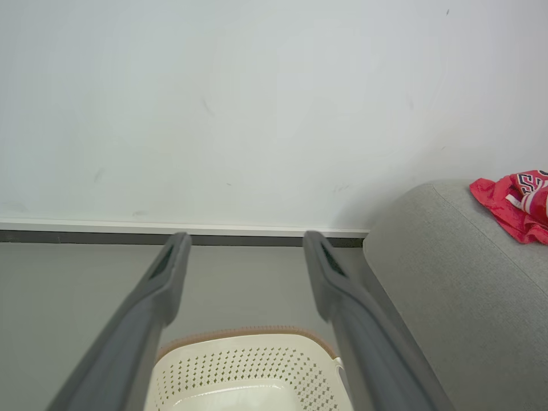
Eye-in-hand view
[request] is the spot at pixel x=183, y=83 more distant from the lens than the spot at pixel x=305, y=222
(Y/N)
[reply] N
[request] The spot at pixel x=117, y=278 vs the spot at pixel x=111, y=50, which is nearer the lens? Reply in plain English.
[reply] The spot at pixel x=111, y=50 is closer to the camera.
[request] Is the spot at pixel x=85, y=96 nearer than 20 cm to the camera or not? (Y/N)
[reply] N
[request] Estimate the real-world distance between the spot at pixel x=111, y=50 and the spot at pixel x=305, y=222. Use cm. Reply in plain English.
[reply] That's roughly 59 cm.
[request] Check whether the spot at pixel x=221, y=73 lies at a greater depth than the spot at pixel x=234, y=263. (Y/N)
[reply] N
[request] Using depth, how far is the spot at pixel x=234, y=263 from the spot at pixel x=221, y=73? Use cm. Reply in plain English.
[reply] Around 45 cm.
